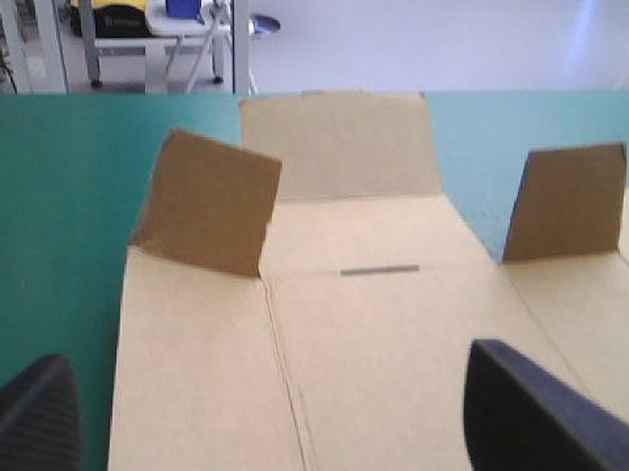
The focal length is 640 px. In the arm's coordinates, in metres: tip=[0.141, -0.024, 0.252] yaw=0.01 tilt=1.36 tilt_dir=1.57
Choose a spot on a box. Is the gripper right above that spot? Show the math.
Box: at (374, 336)
Going straight down, the gripper lands: below the picture
Offset right in the picture ≈ 0.084 m
Offset up in the picture ≈ 0.230 m
Picture right, in the arm's axes = (cos(yaw), sin(yaw)) = (cos(0.01), sin(0.01)) = (1.000, 0.010)
Picture up, in the arm's axes = (-sin(yaw), cos(yaw)) = (-0.010, 1.000)
Move = offset right × picture right + offset up × picture up = 0.084 × (1.000, 0.010) + 0.230 × (-0.010, 1.000) = (0.082, 0.231) m
Target = tip + move = (0.141, -0.024) + (0.082, 0.231) = (0.223, 0.207) m
Distance to move = √(0.082² + 0.231²) = 0.245 m
Lined up (within 0.02 m)? 0.245 ≥ 0.02, so no
